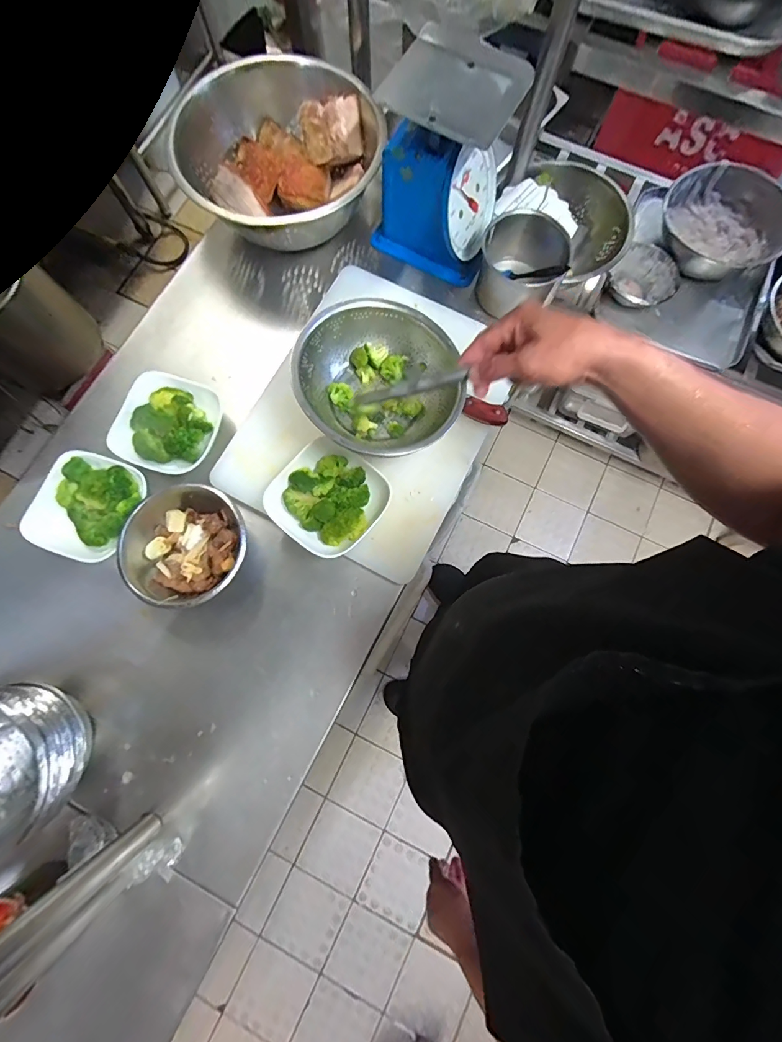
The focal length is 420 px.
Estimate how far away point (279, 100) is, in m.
0.625
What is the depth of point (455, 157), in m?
0.579
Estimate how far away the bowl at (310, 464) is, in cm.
61.5
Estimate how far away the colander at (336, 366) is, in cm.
59.4
